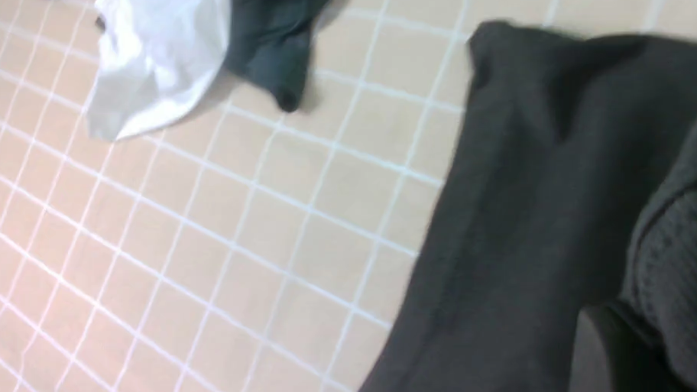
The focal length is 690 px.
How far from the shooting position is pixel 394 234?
1.197ft

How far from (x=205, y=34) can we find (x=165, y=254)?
0.145 m

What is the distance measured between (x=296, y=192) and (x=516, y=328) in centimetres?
15.7

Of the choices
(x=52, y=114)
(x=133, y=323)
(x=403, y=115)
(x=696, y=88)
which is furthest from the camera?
(x=52, y=114)

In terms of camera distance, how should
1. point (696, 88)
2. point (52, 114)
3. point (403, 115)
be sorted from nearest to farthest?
point (696, 88) < point (403, 115) < point (52, 114)

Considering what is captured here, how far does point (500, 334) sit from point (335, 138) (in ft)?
0.493

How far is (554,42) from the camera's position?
1.077 ft

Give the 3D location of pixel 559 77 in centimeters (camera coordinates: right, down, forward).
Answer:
(10.1, -5.7, 32.4)

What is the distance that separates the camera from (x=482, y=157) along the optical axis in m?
0.342

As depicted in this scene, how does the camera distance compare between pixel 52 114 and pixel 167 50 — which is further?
pixel 52 114

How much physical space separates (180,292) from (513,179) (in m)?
0.233

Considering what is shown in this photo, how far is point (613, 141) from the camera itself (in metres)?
0.304

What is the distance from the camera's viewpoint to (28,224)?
569 millimetres

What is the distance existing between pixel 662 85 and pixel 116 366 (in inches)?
14.76

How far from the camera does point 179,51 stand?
1.485 ft

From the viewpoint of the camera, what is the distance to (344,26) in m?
0.417

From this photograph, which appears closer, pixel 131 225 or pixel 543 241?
pixel 543 241

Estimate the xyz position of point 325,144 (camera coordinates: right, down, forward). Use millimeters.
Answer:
(-13, -30, 406)

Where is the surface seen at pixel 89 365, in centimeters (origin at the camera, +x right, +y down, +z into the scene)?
(-17.5, 11.5, 48.9)

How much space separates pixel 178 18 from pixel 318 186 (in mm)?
146

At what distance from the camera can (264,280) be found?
0.411 meters

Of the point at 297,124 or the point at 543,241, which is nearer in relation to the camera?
the point at 543,241

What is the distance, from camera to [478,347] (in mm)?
323
